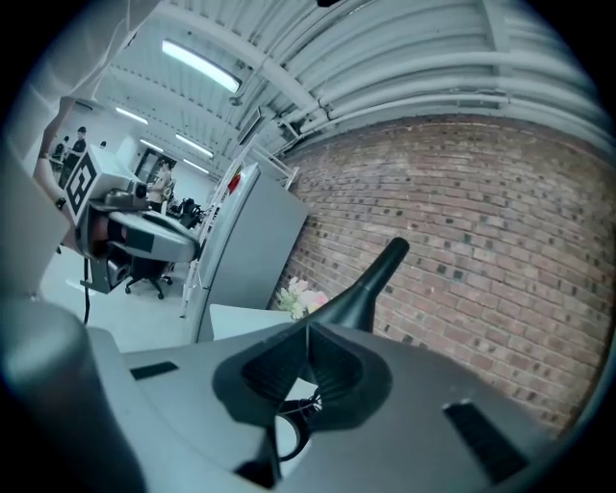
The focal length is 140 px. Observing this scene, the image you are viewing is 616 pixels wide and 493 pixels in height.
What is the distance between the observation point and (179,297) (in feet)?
4.34

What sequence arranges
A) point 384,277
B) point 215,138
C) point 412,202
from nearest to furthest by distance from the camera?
point 384,277 → point 412,202 → point 215,138

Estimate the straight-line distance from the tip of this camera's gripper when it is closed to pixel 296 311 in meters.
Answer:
0.36

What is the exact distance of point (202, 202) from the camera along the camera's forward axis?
5.33 m

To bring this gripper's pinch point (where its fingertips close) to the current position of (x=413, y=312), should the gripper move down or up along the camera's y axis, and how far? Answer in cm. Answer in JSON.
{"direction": "down", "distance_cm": 24.4}

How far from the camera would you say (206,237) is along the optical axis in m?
1.15

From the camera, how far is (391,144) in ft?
2.89

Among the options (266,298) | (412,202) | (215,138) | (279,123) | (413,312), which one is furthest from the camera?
(215,138)

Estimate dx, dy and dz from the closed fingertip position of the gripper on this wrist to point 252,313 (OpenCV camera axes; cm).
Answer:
(-27.4, 29.5, 56.9)

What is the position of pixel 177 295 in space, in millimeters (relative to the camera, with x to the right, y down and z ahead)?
(-1546, 590, 1327)

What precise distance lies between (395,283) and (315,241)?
2.072 ft

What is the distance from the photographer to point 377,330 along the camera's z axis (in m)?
0.60

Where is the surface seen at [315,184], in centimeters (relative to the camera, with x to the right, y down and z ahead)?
(7.6, -59.7, 134.1)

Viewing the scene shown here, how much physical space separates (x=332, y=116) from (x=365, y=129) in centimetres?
34.8

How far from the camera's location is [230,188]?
3.050 feet

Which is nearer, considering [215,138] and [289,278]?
[289,278]

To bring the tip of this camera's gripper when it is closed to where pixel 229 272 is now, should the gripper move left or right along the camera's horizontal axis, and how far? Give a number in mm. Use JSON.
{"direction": "left", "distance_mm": 498}

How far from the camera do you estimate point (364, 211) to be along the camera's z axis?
0.88 metres

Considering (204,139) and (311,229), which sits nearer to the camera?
(311,229)

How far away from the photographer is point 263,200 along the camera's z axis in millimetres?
881

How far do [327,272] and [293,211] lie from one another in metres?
0.50

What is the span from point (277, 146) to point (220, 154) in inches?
113.12

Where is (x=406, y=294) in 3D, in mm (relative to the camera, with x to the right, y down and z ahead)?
(457, 224, 571)

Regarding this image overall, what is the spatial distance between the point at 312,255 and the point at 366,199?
0.54 m

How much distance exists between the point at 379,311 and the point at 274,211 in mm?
864

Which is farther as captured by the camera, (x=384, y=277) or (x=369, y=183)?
(x=369, y=183)

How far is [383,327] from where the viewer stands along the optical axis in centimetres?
58.5
